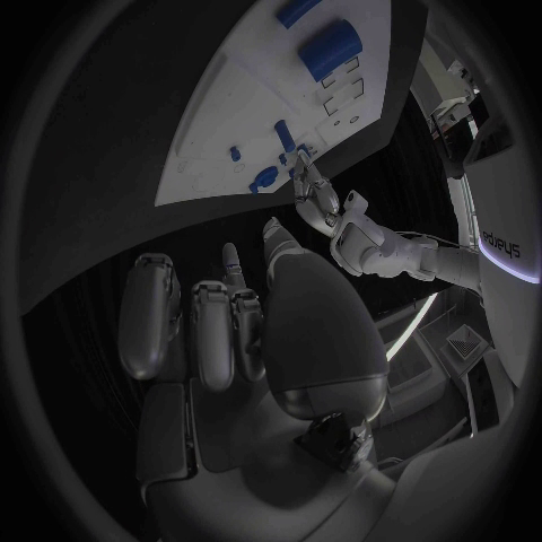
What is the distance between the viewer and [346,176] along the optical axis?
3.419 feet

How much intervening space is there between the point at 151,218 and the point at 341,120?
0.41 meters

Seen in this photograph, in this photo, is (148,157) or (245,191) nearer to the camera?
(148,157)

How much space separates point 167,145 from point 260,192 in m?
0.33

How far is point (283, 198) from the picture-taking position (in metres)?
0.65

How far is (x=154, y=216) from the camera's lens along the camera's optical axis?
0.787ft

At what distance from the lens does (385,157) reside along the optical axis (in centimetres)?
96.8

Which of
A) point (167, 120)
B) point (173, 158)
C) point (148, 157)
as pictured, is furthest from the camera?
point (173, 158)

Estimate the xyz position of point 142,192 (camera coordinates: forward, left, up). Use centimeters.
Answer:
(17.0, 18.8, 9.5)

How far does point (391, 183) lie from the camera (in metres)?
1.01

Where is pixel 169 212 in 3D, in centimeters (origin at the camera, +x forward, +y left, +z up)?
(26.9, 20.3, 9.7)

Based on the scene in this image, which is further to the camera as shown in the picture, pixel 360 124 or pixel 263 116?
pixel 360 124

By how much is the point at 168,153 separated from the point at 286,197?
0.56 meters

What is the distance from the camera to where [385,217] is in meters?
1.07

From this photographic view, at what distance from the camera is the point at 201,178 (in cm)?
23.0

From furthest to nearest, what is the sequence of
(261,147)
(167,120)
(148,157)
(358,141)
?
(358,141)
(261,147)
(148,157)
(167,120)

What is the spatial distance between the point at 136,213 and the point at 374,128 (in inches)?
24.25

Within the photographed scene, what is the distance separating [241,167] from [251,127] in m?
0.11

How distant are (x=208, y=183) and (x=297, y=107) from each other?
0.19 meters

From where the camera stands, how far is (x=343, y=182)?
1054mm

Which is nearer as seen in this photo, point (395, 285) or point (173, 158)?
point (173, 158)

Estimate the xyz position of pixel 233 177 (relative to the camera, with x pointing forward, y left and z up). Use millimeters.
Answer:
(284, 70, 153)

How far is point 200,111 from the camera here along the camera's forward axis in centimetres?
10.6
